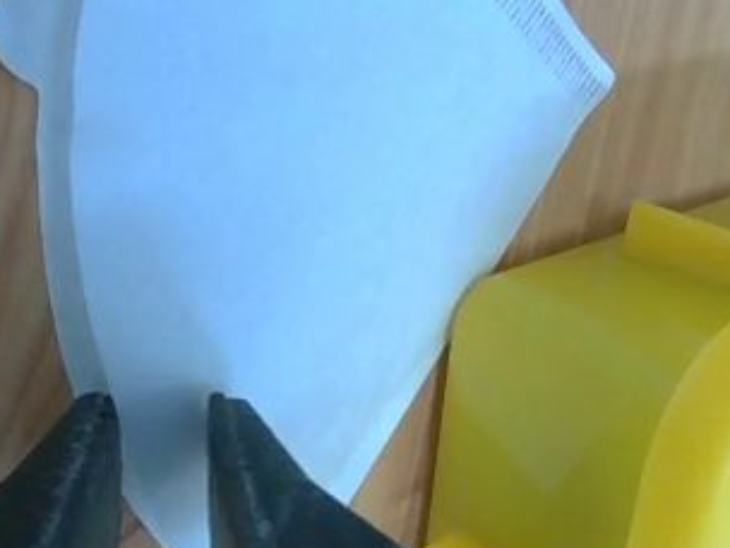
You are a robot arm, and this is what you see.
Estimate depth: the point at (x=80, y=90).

4.9 inches

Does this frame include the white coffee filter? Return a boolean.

true

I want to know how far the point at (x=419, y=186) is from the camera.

6.8 inches

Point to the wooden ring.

This photo doesn't show any wooden ring.

